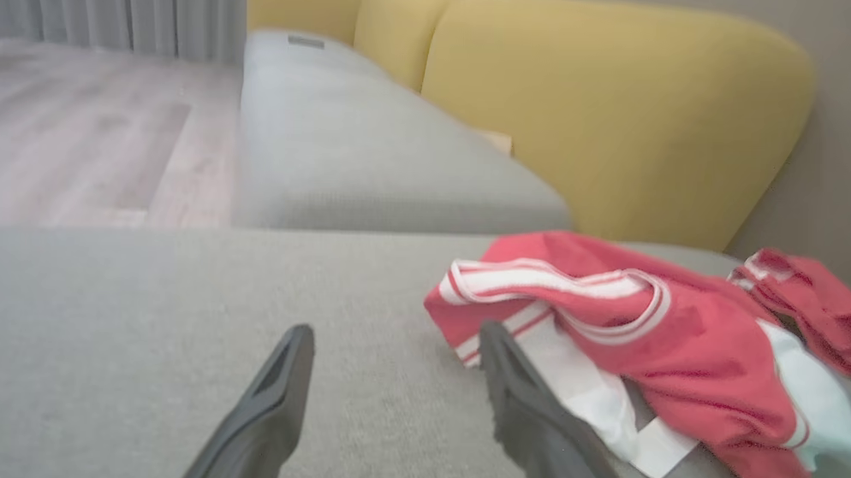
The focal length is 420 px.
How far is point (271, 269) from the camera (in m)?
0.333
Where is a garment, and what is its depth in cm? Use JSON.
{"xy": [658, 320], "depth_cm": 25.8}
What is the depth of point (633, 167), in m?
0.710
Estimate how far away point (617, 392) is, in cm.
25.0
